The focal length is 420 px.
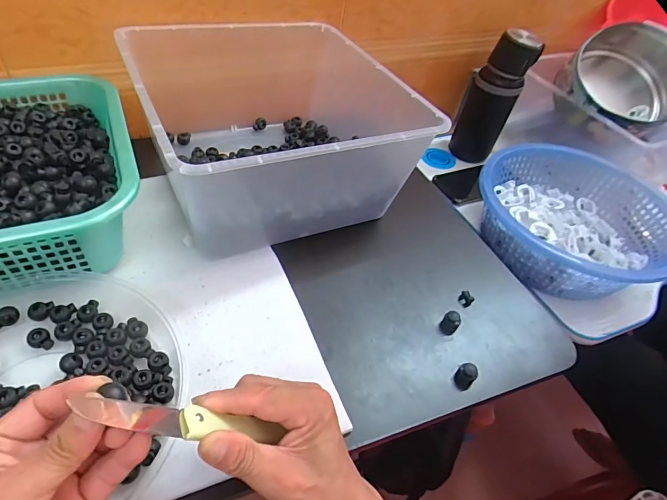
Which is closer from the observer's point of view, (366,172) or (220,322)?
(220,322)

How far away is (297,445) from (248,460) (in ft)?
0.109

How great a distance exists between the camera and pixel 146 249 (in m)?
0.443

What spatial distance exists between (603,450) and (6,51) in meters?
1.342

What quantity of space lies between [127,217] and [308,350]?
0.873 ft

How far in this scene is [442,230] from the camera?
536 millimetres

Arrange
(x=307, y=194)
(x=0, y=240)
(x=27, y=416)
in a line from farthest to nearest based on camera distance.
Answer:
1. (x=307, y=194)
2. (x=0, y=240)
3. (x=27, y=416)

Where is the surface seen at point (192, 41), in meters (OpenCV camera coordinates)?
(-0.189, -0.278, 0.539)

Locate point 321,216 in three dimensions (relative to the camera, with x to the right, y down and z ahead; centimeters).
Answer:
(-1.5, -3.9, 48.5)

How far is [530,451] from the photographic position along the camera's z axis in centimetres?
118.0

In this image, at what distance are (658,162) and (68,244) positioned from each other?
89.4 cm

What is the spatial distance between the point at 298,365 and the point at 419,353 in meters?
0.122

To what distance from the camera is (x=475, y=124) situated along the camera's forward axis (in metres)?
0.793

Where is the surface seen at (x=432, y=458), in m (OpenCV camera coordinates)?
(0.174, 0.371, 0.762)

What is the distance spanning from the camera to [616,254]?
65.5 centimetres

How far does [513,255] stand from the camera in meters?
0.606

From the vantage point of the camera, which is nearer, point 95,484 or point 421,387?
point 95,484

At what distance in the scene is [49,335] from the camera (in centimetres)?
34.7

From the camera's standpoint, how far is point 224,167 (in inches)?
13.06

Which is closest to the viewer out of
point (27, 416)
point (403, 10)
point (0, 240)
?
point (27, 416)

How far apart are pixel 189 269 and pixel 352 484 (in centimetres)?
25.9

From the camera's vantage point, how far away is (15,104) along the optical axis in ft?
1.548

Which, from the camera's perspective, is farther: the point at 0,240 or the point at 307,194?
the point at 307,194
